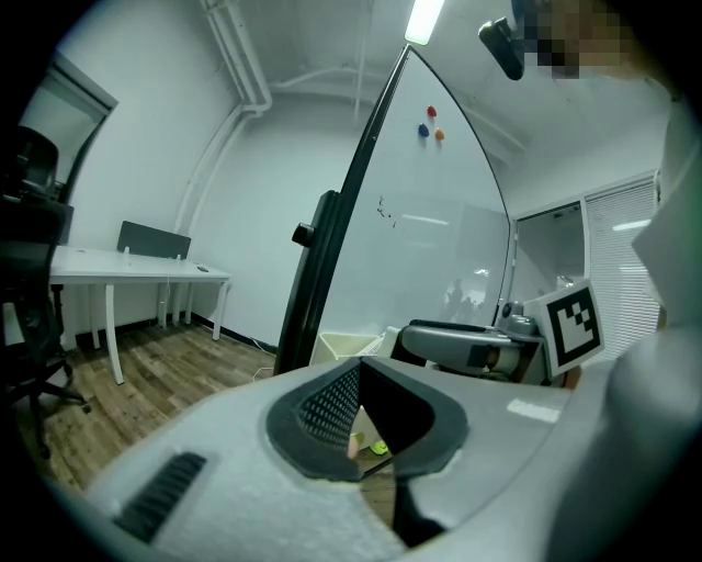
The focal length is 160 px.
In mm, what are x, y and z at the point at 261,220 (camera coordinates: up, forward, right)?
(623, 1567, -987)

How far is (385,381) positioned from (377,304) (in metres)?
0.173

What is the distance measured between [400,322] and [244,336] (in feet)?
6.350

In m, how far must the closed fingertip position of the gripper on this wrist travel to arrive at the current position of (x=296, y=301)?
0.098

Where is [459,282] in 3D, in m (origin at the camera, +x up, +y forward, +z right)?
(-0.011, 0.423, 0.294)

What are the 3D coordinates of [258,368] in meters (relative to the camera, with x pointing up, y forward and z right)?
(-0.874, 1.367, -0.940)

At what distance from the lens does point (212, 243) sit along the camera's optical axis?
4.968ft

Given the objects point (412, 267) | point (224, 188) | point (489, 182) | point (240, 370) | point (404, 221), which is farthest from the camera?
point (224, 188)

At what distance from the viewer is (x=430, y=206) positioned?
29.2 cm

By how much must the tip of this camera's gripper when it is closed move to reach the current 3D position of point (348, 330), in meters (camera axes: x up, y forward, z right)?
(-0.020, 0.117, -0.017)

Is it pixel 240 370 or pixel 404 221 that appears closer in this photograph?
pixel 404 221

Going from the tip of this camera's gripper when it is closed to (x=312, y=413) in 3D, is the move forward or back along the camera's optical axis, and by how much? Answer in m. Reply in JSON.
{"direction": "back", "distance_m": 0.054}

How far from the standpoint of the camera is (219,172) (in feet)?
4.842

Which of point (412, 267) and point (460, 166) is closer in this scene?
point (412, 267)

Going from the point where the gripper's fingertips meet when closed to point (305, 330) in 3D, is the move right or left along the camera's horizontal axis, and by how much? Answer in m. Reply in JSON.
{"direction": "left", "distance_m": 0.065}

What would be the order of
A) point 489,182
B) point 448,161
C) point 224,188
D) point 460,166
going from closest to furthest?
1. point 448,161
2. point 460,166
3. point 489,182
4. point 224,188

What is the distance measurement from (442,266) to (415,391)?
343 mm

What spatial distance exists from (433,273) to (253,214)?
187.9cm

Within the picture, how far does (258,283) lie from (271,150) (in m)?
1.560

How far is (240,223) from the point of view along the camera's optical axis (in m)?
1.544

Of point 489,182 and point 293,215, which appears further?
point 293,215

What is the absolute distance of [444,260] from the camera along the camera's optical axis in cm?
35.1

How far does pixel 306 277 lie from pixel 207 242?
2146 millimetres

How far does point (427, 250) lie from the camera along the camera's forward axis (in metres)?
0.304

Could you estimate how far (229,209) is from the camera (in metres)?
1.521

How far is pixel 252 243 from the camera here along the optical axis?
156.8 cm

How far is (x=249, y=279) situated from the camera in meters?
1.580
